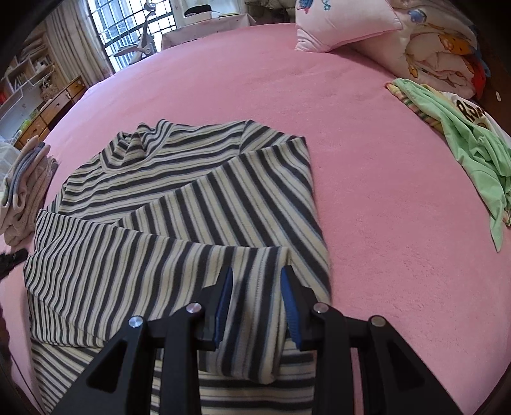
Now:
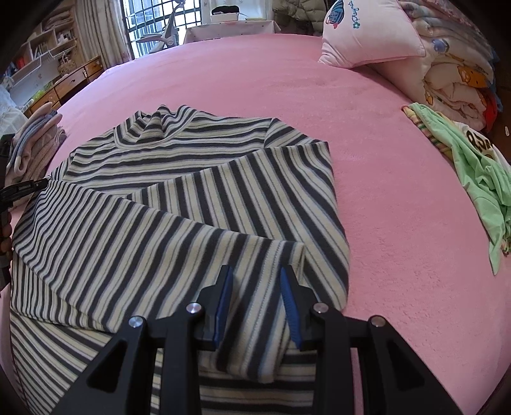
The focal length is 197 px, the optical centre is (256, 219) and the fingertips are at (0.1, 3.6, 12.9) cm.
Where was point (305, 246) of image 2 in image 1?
[289, 250]
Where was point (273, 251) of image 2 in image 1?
[259, 259]
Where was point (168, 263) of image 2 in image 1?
[167, 284]
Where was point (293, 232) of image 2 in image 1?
[273, 238]
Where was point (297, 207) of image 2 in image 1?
[275, 211]
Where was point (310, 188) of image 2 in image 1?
[287, 189]
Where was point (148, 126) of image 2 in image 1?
[130, 148]
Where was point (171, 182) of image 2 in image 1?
[156, 202]
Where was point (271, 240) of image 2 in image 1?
[257, 249]
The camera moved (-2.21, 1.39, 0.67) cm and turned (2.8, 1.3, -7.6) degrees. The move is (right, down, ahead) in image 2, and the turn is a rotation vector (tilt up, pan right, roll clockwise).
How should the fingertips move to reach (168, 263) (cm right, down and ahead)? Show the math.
Same point in image 1: (167, 284)
Lens distortion: too large to triangulate
Depth by eye: about 13.6 cm
Right of the camera: about -6.7 cm
Down from the camera: about 3.3 cm
From the fingertips = (right, down, depth) - fingertips = (-6.7, 3.3, 13.6) - (0.1, 3.6, 12.9) = (-6.8, -0.3, 0.7) cm
Would the fingertips close on that exact spot? no
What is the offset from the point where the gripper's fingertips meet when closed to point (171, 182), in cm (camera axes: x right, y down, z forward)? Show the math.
Same point in image 1: (156, 202)
Lens distortion: too large to triangulate
Depth by eye: about 17.9 cm
Right of the camera: about -8.4 cm
Down from the camera: about -3.7 cm
From the fingertips = (right, down, depth) - fingertips = (-8.4, -3.7, 17.9) - (0.1, 3.6, 12.9) = (-8.5, -7.3, 5.0) cm
Would the fingertips close on that exact spot? no
